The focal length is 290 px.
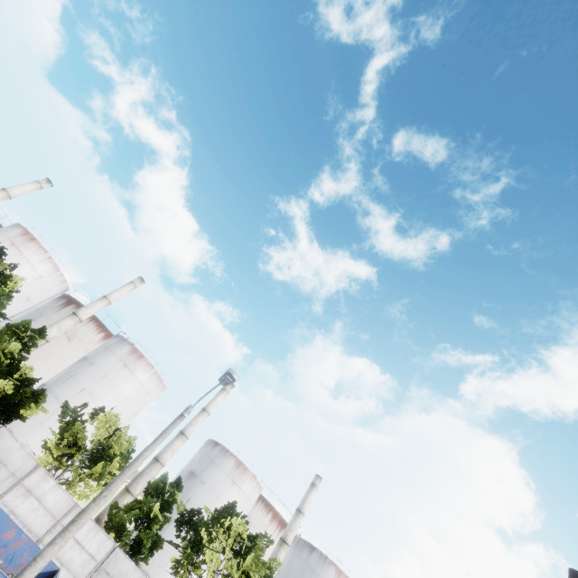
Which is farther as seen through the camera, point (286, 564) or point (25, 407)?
point (286, 564)

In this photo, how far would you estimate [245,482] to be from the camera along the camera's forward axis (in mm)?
46562

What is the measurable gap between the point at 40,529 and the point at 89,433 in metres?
31.2

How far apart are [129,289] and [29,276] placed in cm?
1384

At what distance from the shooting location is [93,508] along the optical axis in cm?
875

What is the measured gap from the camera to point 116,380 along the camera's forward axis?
1713 inches

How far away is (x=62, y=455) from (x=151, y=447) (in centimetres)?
1136

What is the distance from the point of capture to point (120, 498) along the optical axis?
39.6 meters

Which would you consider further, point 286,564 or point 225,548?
point 286,564

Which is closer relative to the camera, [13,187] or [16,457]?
[16,457]

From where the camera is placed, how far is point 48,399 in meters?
39.5

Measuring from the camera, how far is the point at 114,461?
59.2ft

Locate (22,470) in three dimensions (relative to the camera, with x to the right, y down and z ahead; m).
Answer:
(-13.91, 9.44, 15.06)

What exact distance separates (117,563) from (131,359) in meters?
34.2

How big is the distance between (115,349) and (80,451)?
31197 millimetres

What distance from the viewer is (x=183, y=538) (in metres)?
20.9

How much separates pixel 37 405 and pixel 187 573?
662 inches

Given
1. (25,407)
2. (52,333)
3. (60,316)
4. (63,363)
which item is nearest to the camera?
(25,407)

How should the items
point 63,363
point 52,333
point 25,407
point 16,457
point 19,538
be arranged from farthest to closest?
1. point 63,363
2. point 52,333
3. point 25,407
4. point 16,457
5. point 19,538

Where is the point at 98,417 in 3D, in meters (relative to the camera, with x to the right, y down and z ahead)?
(-12.93, 8.75, 19.66)

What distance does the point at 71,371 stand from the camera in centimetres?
4294

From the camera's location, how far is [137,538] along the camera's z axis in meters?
19.9

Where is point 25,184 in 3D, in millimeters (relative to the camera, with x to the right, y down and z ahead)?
(-44579, -17663, 48938)
